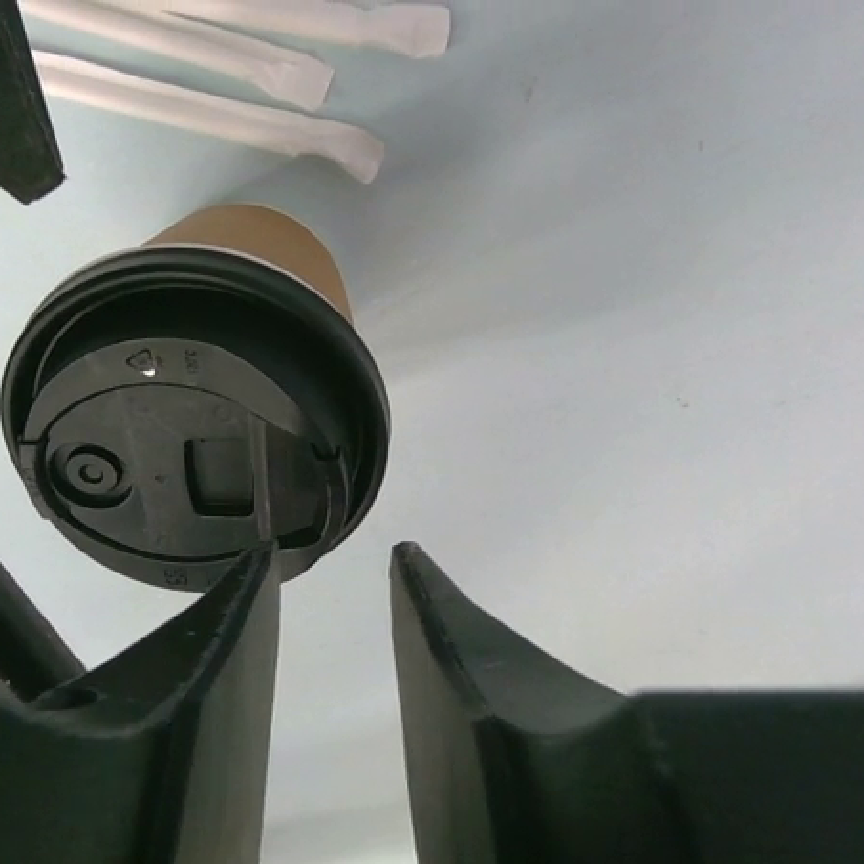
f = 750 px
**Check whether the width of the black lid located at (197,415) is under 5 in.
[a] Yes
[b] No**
a

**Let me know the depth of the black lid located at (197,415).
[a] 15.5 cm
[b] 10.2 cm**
a

